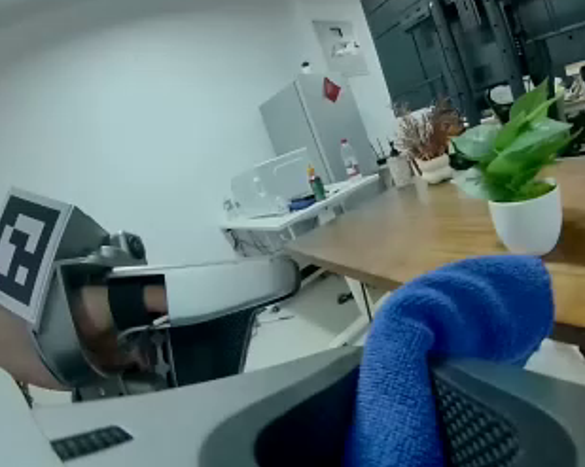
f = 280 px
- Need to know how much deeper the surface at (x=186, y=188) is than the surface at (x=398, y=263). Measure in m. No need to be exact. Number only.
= 1.7
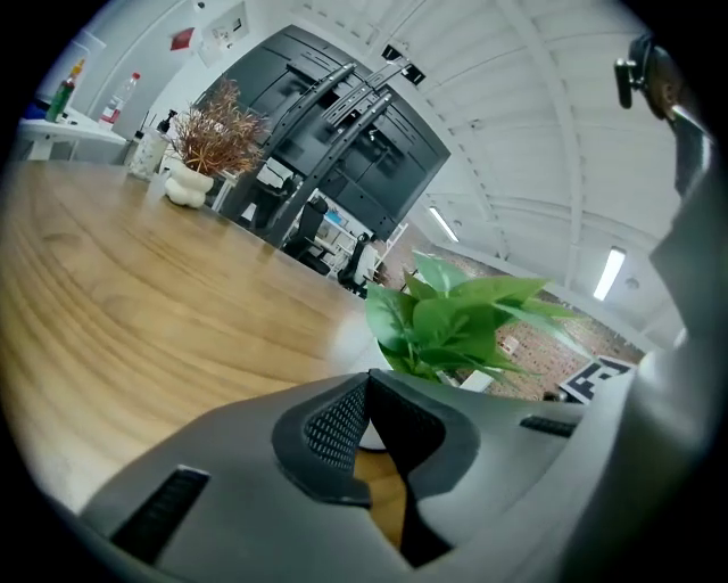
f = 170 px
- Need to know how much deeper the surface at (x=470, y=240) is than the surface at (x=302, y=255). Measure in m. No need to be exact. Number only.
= 2.2
